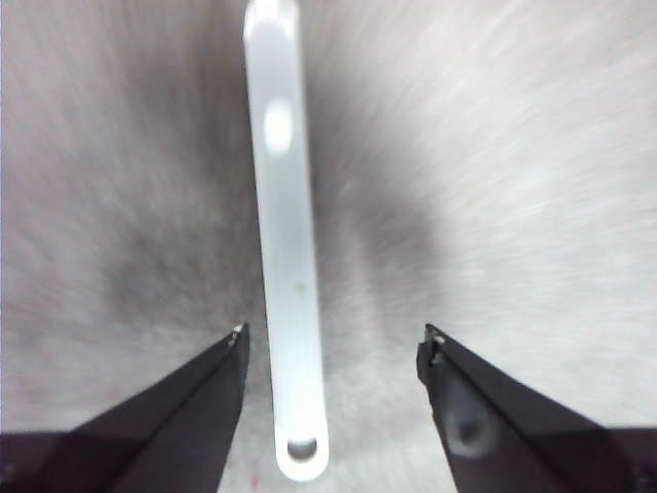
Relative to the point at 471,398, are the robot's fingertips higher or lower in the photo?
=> higher
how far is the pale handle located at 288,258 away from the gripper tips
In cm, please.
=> about 4.8 cm
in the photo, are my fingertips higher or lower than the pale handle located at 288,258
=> lower
